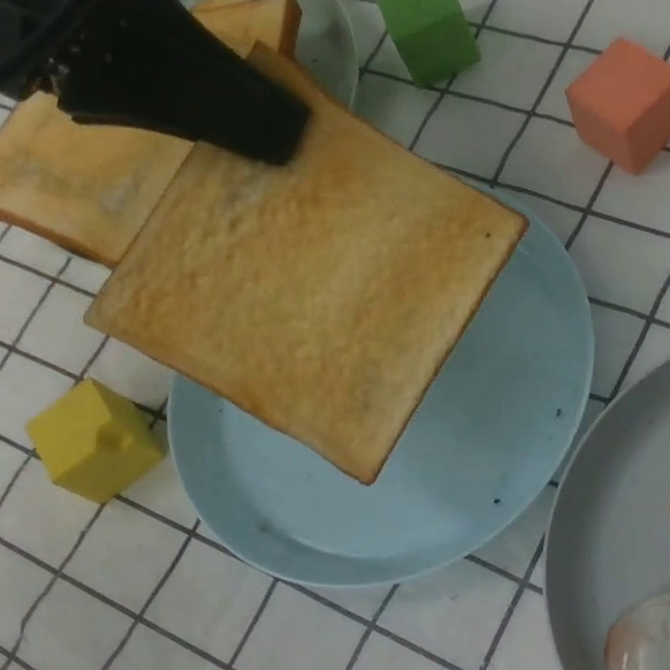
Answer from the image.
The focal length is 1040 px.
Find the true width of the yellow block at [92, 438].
5.1 cm
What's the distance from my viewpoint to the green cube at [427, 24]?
48.4 cm
